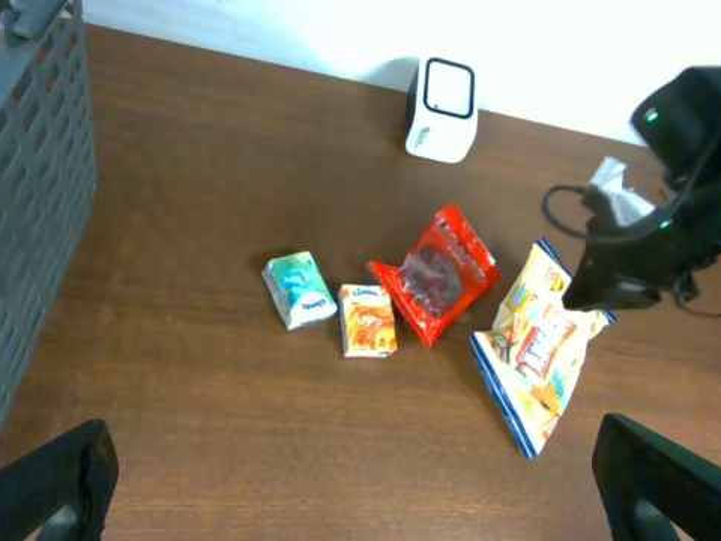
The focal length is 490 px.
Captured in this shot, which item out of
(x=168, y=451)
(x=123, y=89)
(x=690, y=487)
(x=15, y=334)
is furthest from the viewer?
(x=123, y=89)

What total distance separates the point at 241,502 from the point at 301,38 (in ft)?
1.938

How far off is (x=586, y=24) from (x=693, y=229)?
17.20 inches

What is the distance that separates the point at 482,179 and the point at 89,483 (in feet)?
2.211

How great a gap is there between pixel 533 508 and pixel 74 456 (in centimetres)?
49.6

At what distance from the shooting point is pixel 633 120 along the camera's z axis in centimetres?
39.5

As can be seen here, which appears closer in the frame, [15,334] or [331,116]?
[15,334]

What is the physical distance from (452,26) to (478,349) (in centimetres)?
44.6

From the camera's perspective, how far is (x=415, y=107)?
660 millimetres

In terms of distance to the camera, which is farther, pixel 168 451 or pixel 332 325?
pixel 332 325

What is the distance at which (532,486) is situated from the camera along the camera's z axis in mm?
488

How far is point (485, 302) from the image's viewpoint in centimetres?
58.9

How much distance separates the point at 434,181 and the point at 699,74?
0.351m

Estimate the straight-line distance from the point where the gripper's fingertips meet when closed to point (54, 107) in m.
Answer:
0.345

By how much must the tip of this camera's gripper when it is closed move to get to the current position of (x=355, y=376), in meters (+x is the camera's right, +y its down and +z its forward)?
(-0.004, 0.074, 0.402)

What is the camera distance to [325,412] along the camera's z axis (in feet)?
1.544

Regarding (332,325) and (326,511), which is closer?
(326,511)

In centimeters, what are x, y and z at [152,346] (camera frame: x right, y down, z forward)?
(-19.6, 7.2, 45.8)

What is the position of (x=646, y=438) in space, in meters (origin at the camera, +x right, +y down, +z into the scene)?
(0.049, 0.029, 0.084)

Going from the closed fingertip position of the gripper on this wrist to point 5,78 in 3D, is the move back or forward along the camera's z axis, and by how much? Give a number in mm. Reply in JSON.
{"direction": "forward", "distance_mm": 146}

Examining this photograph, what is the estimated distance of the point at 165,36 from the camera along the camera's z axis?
67.7 cm

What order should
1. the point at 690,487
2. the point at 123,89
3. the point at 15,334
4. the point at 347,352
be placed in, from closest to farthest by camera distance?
the point at 690,487 → the point at 15,334 → the point at 347,352 → the point at 123,89

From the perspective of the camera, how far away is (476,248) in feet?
1.930

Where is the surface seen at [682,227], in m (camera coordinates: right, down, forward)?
(0.246, -0.033, 0.370)

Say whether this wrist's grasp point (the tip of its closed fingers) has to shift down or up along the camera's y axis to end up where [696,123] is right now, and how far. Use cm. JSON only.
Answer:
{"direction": "up", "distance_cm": 14.2}

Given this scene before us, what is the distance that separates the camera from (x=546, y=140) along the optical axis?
78.7 centimetres

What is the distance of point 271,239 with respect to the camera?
554 mm
